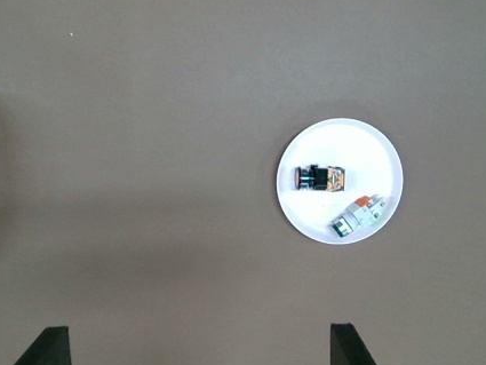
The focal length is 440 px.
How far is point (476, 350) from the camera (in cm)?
68.8
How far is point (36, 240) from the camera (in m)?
0.664
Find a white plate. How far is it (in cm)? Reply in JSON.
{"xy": [349, 144], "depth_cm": 64.9}
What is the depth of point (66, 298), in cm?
67.3
